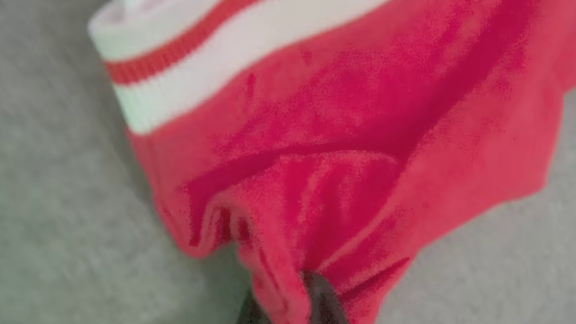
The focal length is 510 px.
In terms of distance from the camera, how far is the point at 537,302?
0.583 ft

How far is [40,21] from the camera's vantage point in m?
0.099

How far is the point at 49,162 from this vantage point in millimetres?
96

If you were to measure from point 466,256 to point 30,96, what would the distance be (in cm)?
12.6

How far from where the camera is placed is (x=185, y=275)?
0.346ft

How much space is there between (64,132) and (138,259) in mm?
28

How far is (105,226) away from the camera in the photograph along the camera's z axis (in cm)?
9.9

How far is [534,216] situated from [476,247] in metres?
0.033

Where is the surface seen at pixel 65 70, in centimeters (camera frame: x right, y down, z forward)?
(-4.2, -1.8, 10.0)

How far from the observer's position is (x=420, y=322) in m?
0.144

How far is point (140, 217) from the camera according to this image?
0.336 feet

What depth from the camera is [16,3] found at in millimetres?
97

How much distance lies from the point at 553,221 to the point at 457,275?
53 millimetres

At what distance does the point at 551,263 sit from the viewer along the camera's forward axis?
0.596 ft

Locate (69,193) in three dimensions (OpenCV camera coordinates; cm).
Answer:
(-4.1, 0.6, 9.7)

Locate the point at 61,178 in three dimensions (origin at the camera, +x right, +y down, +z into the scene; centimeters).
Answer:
(-4.2, 0.3, 9.7)

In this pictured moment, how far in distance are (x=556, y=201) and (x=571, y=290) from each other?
37mm
